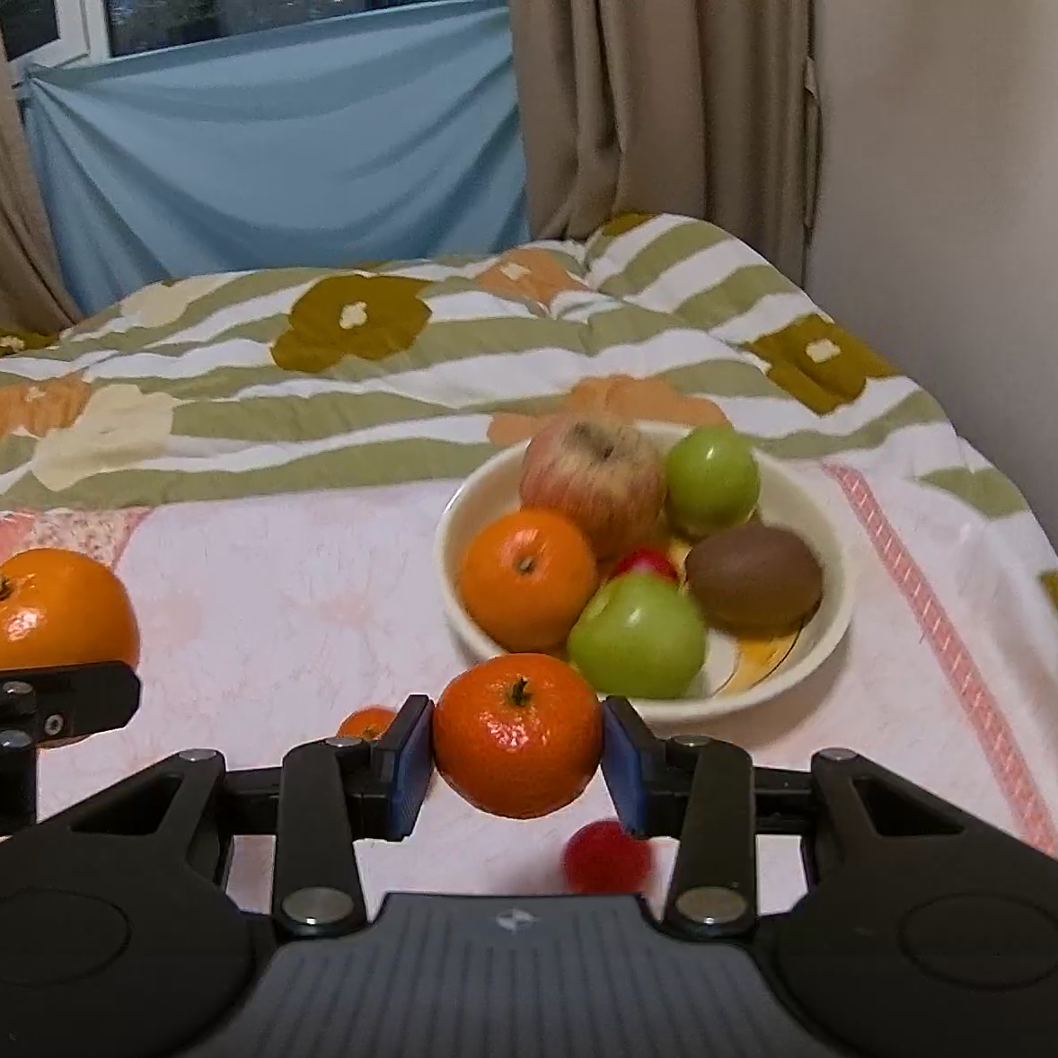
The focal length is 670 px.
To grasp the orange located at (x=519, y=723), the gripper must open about 3.2 cm.
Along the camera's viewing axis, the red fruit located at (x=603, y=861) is 20.3 cm out.
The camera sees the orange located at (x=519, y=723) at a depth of 12.1 cm.
